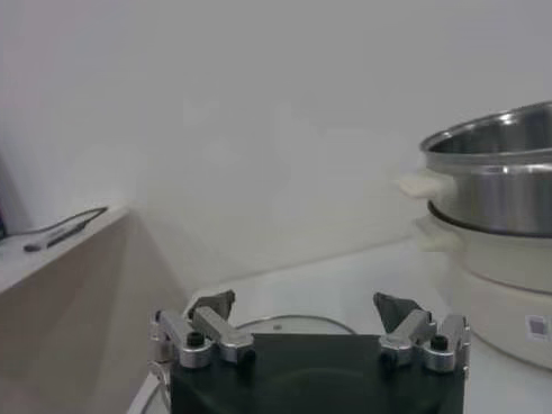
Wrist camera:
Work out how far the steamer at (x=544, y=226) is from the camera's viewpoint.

29.4cm

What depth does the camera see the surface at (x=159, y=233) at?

75.0cm

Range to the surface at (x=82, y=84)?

68.9cm

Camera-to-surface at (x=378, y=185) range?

68.8cm

